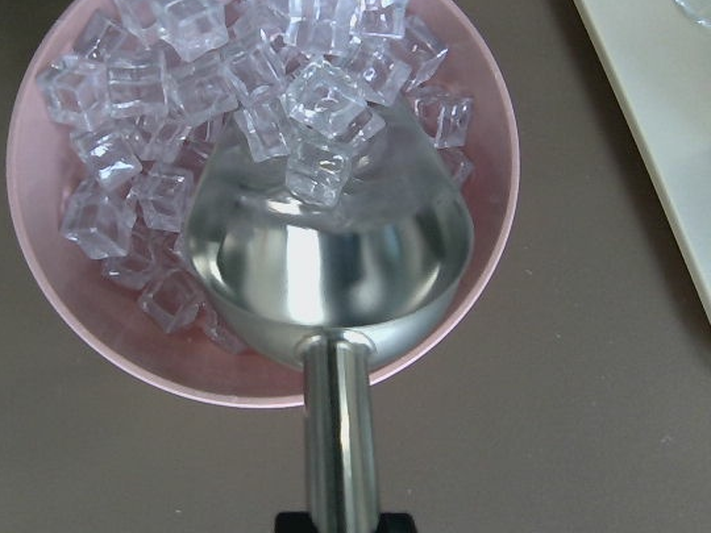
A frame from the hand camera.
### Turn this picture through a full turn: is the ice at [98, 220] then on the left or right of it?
Left.

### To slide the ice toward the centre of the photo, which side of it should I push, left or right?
Left.

